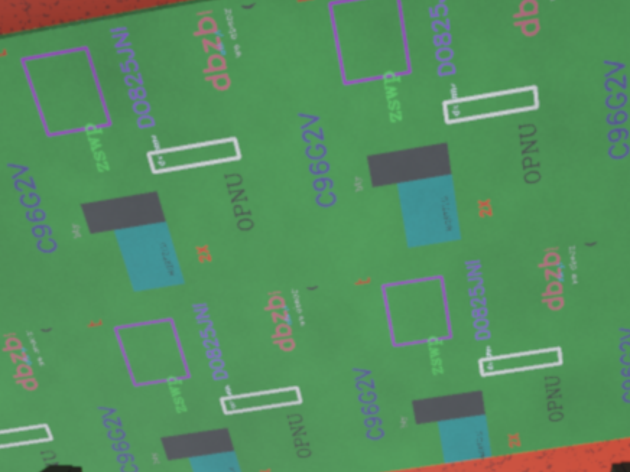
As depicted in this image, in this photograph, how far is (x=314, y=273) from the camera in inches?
7.75

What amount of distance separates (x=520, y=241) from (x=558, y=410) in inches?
2.03

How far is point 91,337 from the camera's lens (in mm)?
208

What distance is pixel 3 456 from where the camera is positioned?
0.225 m

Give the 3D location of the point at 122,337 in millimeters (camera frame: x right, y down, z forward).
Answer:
(-49, 26, 207)

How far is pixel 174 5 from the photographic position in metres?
0.183

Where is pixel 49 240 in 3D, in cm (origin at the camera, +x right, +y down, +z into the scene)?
(-6.4, 0.1, 19.7)

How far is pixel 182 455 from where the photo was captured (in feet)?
0.726

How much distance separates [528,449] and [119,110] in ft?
0.455

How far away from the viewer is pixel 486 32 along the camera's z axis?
0.171m

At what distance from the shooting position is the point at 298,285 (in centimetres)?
19.8

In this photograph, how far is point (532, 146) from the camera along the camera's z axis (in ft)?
0.592

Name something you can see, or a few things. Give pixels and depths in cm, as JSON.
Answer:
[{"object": "book", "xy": [286, 230], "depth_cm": 19.3}]
